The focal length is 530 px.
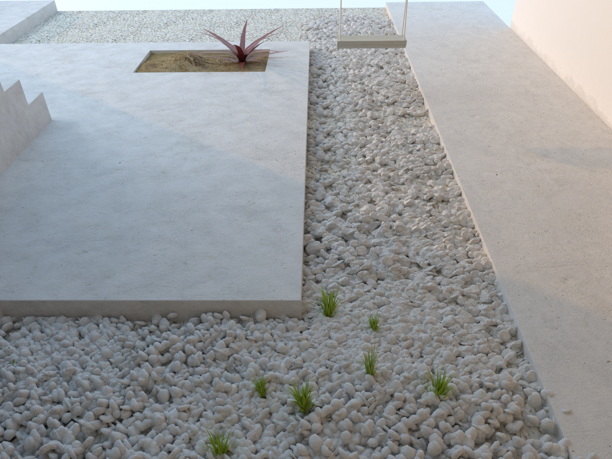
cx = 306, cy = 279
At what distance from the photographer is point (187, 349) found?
192cm

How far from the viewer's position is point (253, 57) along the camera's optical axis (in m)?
4.28

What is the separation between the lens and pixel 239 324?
2068 mm

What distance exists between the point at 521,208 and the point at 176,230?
1685 millimetres

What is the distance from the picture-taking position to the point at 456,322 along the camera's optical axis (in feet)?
6.73

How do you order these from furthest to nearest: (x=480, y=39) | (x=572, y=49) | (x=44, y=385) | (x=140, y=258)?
(x=480, y=39), (x=572, y=49), (x=140, y=258), (x=44, y=385)

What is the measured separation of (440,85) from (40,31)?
4.11 m

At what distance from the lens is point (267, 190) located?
2684 millimetres

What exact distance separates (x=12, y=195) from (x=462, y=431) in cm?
241

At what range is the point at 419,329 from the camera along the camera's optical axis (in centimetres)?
201

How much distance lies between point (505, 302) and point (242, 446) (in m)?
1.20

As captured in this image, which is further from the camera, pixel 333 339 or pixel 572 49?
pixel 572 49

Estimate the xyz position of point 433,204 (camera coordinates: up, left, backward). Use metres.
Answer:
(0.39, -0.67, -2.75)

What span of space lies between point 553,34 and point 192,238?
346 centimetres

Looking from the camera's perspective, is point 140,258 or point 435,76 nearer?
point 140,258

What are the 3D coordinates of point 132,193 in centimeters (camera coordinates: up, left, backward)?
(44, 88, -268)

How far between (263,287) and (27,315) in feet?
3.14

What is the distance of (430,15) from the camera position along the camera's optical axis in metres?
5.44

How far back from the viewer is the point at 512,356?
1.92 metres

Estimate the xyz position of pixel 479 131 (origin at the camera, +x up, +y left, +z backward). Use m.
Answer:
(0.93, -1.09, -3.32)

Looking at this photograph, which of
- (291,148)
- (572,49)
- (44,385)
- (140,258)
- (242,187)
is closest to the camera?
(44,385)

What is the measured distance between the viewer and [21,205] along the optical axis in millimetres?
2606

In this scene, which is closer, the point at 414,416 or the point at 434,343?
the point at 414,416
